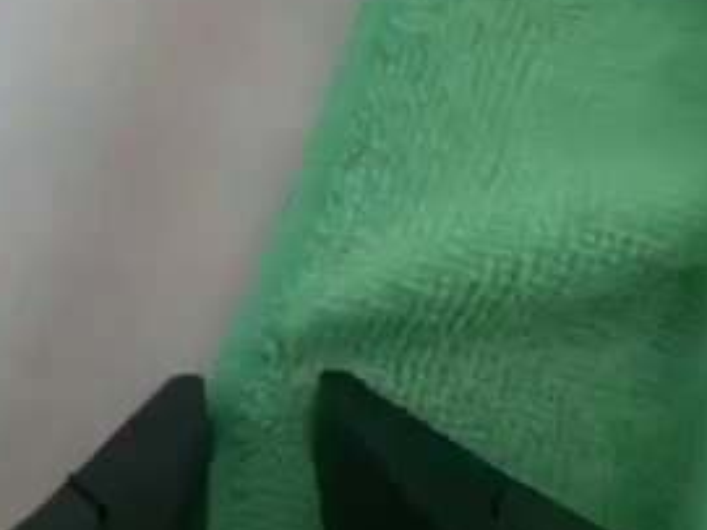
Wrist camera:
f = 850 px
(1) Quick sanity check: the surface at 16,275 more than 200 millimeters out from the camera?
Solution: No.
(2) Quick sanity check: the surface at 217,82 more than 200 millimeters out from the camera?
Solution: No.
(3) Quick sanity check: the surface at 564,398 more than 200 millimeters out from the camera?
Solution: No.
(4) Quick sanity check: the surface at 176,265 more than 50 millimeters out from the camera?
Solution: Yes.
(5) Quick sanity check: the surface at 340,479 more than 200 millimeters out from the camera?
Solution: No.
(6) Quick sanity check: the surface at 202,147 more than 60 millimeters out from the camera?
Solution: Yes.
